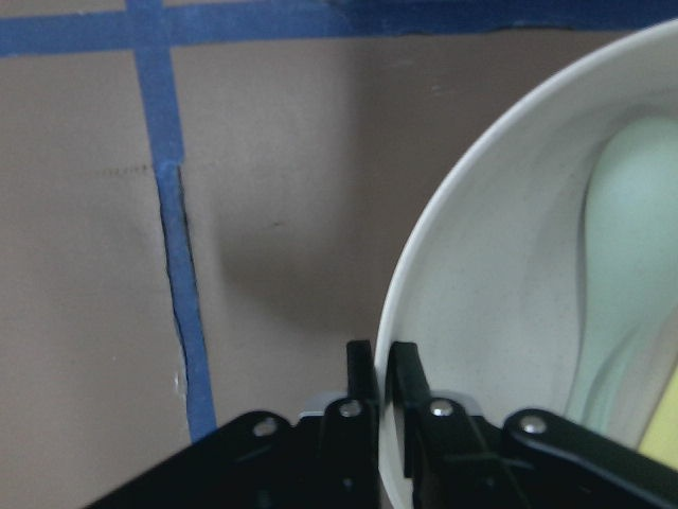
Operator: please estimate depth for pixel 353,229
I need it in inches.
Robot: Close to 6.2in.
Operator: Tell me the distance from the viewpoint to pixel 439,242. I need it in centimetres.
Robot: Looks like 15.3cm.
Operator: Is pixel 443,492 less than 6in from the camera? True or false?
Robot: True.
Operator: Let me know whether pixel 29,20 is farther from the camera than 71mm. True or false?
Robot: True.
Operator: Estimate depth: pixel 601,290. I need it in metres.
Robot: I'd say 0.162m.
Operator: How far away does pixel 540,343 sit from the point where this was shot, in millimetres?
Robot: It's about 173mm away.
